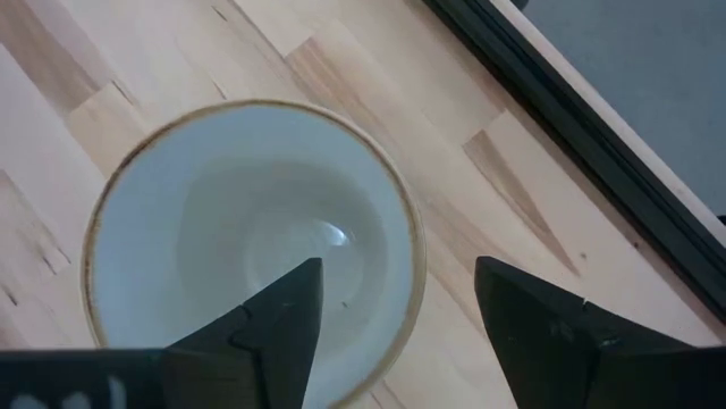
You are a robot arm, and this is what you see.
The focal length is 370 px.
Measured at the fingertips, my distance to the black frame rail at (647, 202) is 19.2 centimeters.
